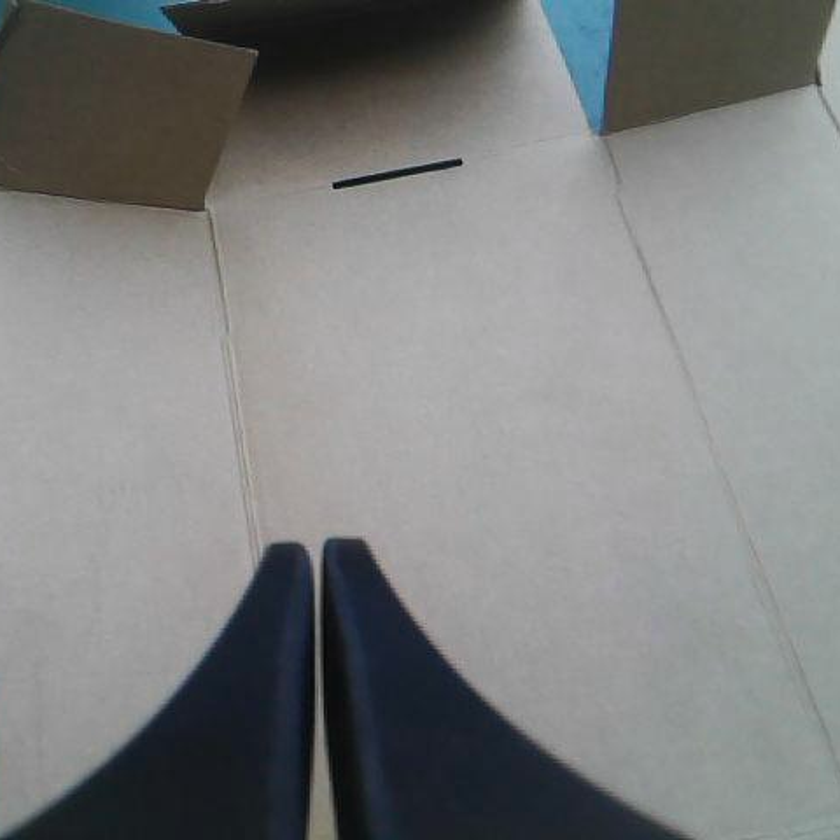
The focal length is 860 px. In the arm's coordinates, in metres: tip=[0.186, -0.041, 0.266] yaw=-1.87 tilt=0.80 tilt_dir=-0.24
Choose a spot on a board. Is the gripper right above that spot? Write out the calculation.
Board: at (455, 387)
Spot straight below the gripper: (351, 711)
Error right in the image ≈ 0.047 m
Error up in the image ≈ 0.119 m
Image right, in the arm's axes = (cos(yaw), sin(yaw)) = (cos(-1.87), sin(-1.87)) = (-0.295, -0.956)
Image up, in the arm's axes = (-sin(yaw), cos(yaw)) = (0.956, -0.295)
Move = error right × image right + error up × image up = 0.047 × (-0.295, -0.956) + 0.119 × (0.956, -0.295) = (0.100, -0.080) m
New position = tip + move = (0.186, -0.041) + (0.100, -0.080) = (0.286, -0.121) m
Length of the move = √(0.100² + (-0.080)²) = 0.128 m
Lined up (within 0.02 m)? 0.128 ≥ 0.02, so no
